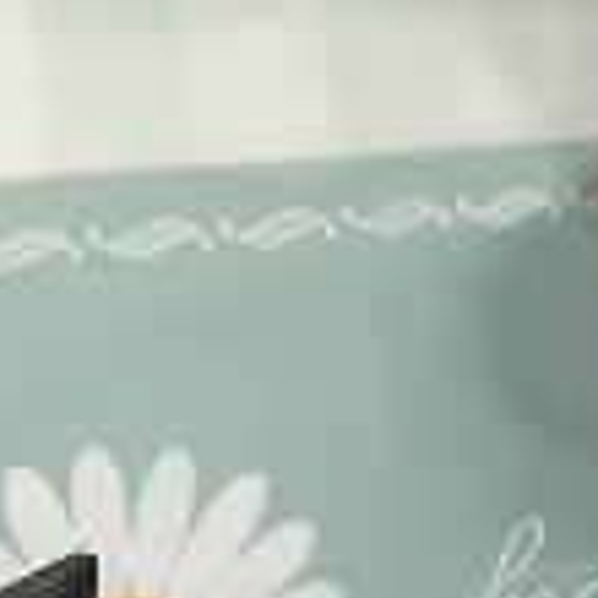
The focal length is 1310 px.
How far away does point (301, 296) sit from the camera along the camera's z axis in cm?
35.0

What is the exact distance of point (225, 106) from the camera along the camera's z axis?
13.80 inches

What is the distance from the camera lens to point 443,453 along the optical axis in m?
0.356

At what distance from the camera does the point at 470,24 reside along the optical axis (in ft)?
1.225

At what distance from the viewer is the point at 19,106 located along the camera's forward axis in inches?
13.23

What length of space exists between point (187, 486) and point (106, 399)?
0.100 ft

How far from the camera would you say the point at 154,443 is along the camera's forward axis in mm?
335

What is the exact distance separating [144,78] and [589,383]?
14.9 cm

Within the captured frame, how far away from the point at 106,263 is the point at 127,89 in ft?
0.150

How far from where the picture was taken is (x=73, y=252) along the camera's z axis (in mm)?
335

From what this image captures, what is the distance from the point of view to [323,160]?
1.169 ft

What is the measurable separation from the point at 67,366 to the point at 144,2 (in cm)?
9.7

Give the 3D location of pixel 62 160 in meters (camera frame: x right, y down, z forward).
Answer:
(-0.059, -0.035, 0.337)

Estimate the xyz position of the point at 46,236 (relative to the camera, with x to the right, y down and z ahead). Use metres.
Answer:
(-0.063, -0.015, 0.334)

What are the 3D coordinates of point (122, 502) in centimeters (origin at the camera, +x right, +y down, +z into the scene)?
(-4.5, 5.2, 33.1)

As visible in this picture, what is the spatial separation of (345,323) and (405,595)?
0.247 ft

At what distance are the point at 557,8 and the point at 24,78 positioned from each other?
0.153 meters

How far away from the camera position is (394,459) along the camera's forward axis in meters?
0.352
